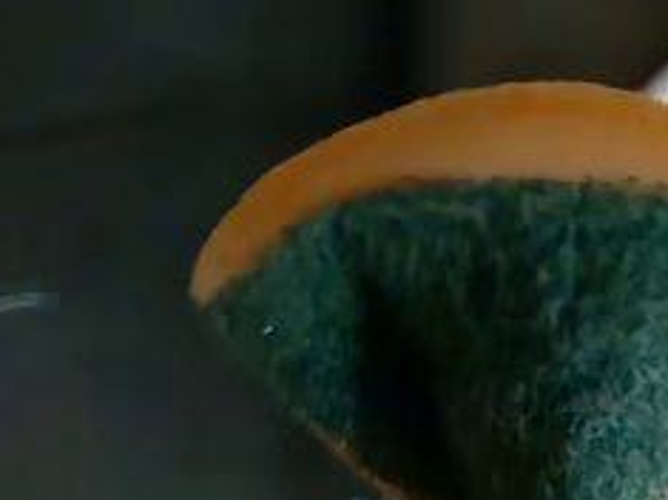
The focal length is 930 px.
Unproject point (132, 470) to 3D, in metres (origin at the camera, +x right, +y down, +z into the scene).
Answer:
(-0.037, 0.041, 0.189)

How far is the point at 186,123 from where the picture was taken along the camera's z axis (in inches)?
7.09

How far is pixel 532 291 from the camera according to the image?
0.225 feet

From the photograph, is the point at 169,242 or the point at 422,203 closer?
the point at 422,203

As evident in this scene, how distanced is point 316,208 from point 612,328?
0.03 metres

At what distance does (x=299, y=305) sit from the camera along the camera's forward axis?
0.255 ft

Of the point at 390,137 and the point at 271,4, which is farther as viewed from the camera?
the point at 271,4

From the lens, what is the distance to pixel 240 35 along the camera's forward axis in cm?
17.8

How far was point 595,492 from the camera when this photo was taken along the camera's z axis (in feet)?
0.23

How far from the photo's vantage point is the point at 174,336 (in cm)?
18.6

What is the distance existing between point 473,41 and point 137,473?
0.10m

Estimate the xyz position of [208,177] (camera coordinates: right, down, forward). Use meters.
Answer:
(-0.022, -0.014, 0.182)

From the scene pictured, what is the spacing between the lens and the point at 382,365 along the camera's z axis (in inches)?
3.07

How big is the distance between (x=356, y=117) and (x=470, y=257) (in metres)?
0.11

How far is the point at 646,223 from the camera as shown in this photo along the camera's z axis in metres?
0.07

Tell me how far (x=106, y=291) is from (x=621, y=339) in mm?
131

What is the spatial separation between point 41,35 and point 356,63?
0.182 ft

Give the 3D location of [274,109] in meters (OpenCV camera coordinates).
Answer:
(-0.011, -0.027, 0.180)

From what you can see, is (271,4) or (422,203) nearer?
(422,203)

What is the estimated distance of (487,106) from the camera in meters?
0.07
